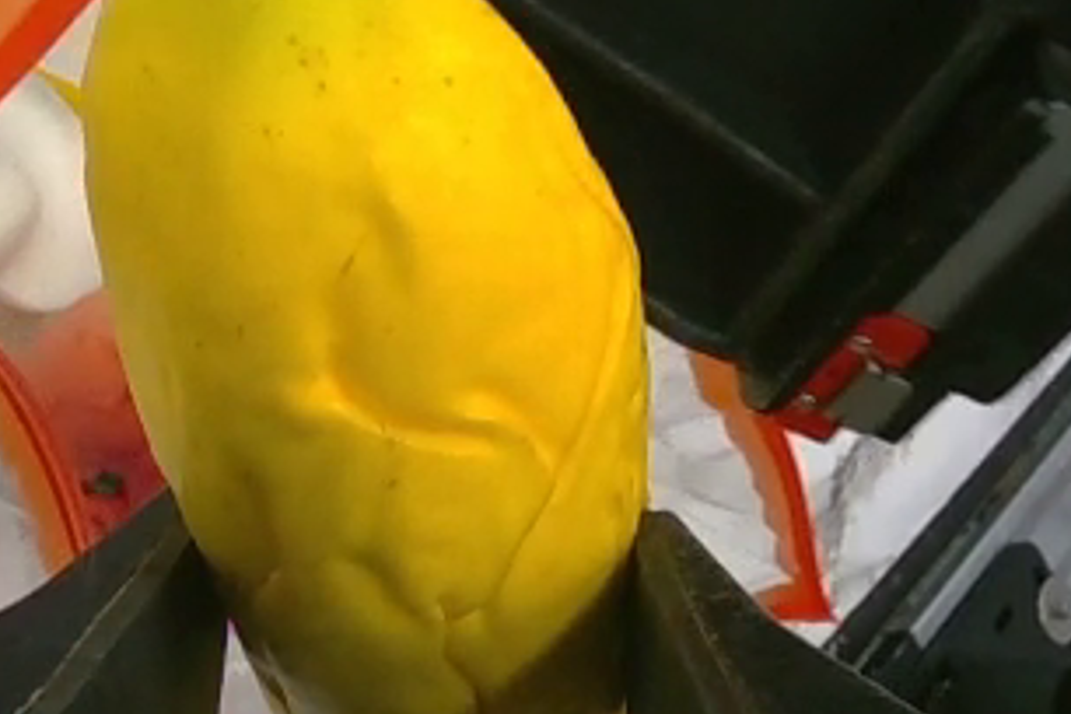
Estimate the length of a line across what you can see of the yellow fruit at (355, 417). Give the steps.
Physical span ≈ 4.3 cm
Opposite edges: (168, 482), (641, 318)
Span in pixels = sqrt((641 - 168)^2 + (482 - 318)^2) = 501 px
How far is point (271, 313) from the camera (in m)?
0.105
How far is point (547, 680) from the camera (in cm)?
12.6
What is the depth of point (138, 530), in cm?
13.0
